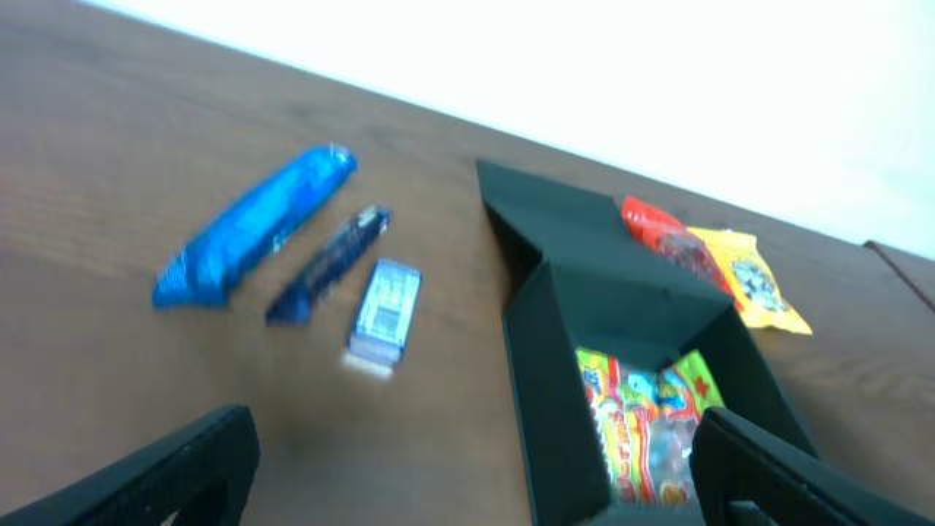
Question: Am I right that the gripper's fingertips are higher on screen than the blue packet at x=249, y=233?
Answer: no

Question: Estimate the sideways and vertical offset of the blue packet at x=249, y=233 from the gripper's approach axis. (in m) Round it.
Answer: left: 0.15 m, down: 0.05 m

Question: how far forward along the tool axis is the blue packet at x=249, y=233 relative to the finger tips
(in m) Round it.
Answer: 0.23 m

